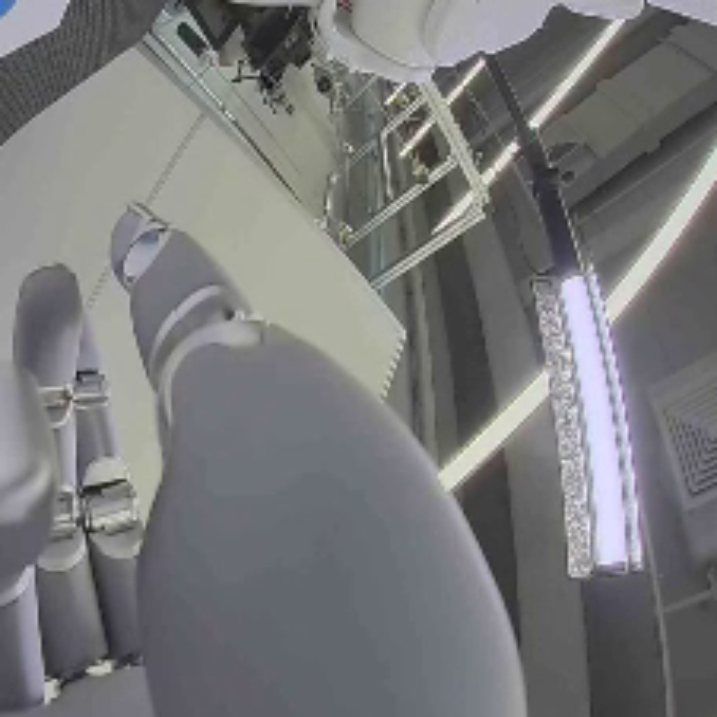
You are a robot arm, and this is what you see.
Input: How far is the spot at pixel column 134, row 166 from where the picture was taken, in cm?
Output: Maybe 122.2 cm.
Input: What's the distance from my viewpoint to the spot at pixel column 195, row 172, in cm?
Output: The spot at pixel column 195, row 172 sits about 132.3 cm away.
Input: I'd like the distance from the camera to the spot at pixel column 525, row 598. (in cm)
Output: Depth: 222.8 cm.
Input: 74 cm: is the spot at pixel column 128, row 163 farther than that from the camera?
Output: yes
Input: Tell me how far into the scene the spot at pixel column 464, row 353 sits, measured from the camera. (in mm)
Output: Somewhere near 2996 mm.
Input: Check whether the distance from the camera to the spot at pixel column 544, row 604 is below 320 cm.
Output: yes
